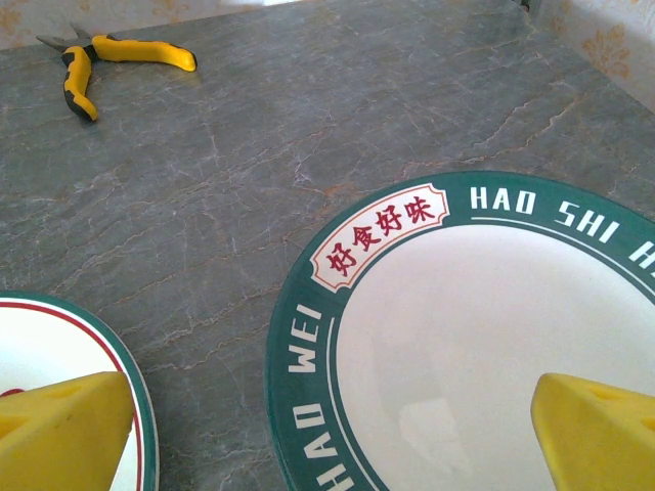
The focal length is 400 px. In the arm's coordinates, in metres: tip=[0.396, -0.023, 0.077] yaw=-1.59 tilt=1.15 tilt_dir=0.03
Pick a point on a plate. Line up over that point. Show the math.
Plate: at (461, 285)
Going straight down, the gripper lands at: (346, 444)
Gap right in the picture ≈ 0.050 m
Gap up in the picture ≈ 0.063 m
Picture right, in the arm's axes = (cos(yaw), sin(yaw)) = (cos(-1.59), sin(-1.59)) = (-0.019, -1.000)
Picture up, in the arm's axes = (-sin(yaw), cos(yaw)) = (1.000, -0.019)
Move = gap right × picture right + gap up × picture up = 0.050 × (-0.019, -1.000) + 0.063 × (1.000, -0.019) = (0.062, -0.051) m
New position = tip + move = (0.396, -0.023) + (0.062, -0.051) = (0.458, -0.074) m
Distance to move = √(0.062² + (-0.051)²) = 0.080 m
Lined up to begin with (within 0.02 m)? 0.080 ≥ 0.02, so no
